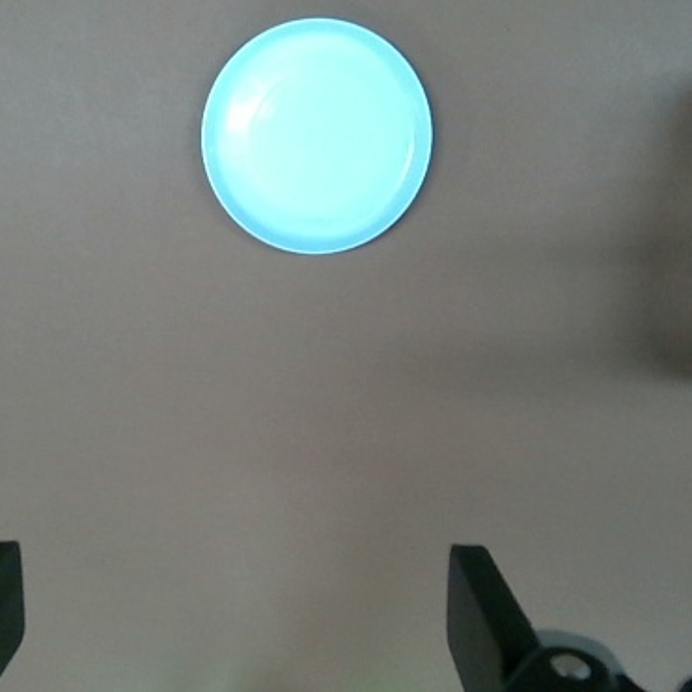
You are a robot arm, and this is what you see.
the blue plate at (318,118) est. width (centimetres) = 18.5
